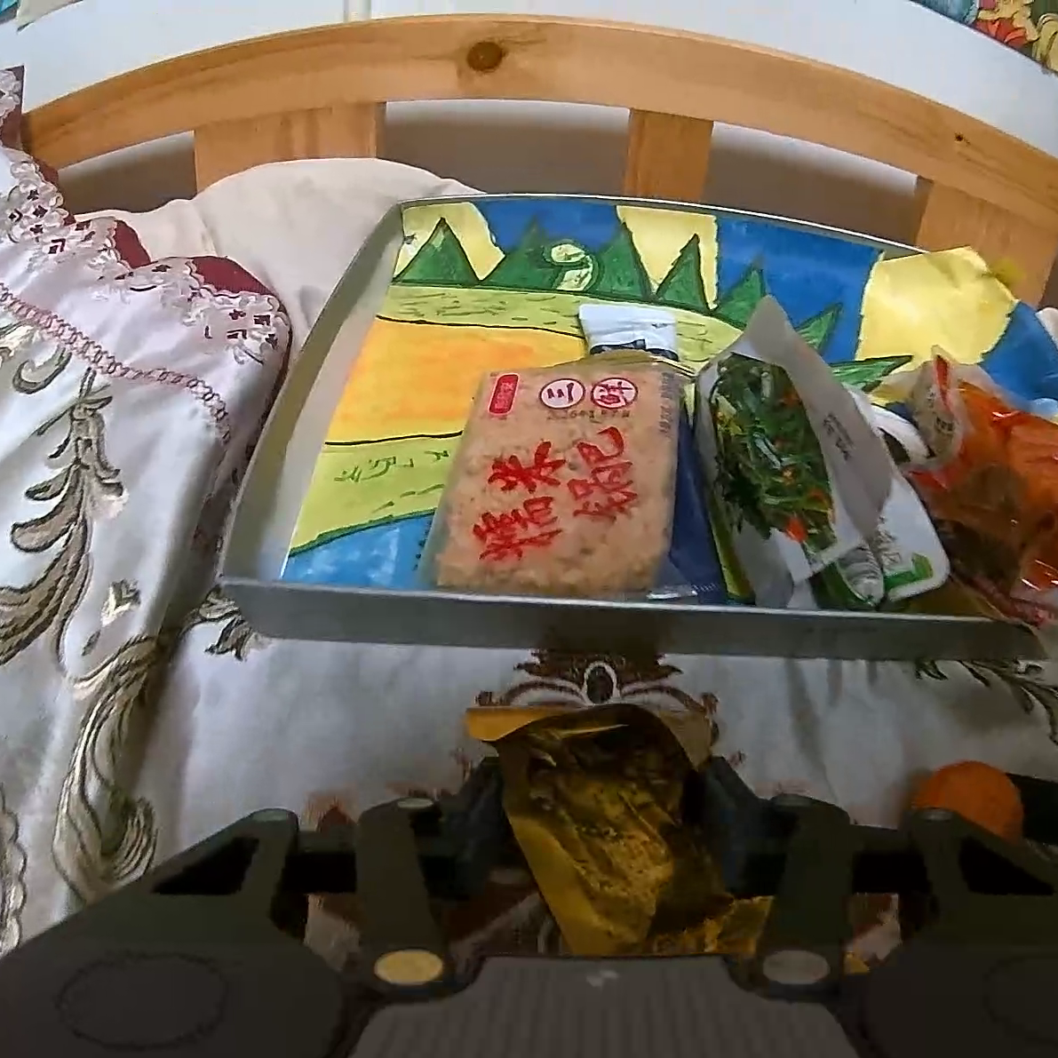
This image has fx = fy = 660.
Prompt: Report the depth value at the rice-cake packet located at column 562, row 497.
Response: The camera is 20.1 centimetres from the rice-cake packet located at column 562, row 497.

Prompt: The green vegetable packet located at column 776, row 470 — depth?
Response: The green vegetable packet located at column 776, row 470 sits about 19.2 centimetres away.

Prompt: How wide should I open the fingers to get around the rice-cake packet located at column 562, row 497?
Response: I'd say 7.5 centimetres.

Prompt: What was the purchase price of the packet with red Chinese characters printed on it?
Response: The purchase price cannot be determined from the photo.

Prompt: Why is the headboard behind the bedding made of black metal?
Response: The headboard is not black metal; it appears to be made of light brown wood.

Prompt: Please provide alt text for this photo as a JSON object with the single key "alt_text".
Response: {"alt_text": "A gripper holds a shiny gold packet in front of a shallow tray of packaged food items, set on patterned bedding near a wooden headboard."}

